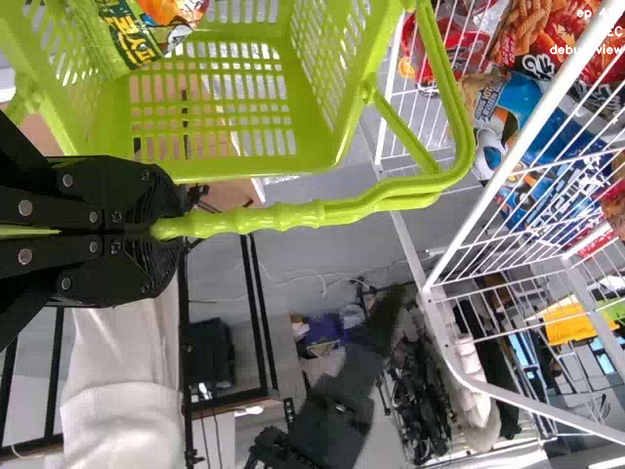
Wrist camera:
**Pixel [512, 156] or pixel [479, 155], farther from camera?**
pixel [479, 155]

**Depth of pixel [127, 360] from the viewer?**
about 1109 millimeters

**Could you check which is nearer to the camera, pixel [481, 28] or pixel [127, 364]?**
pixel [481, 28]

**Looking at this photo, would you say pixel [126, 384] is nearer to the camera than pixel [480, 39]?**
no

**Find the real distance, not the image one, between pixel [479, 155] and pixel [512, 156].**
about 336 millimeters

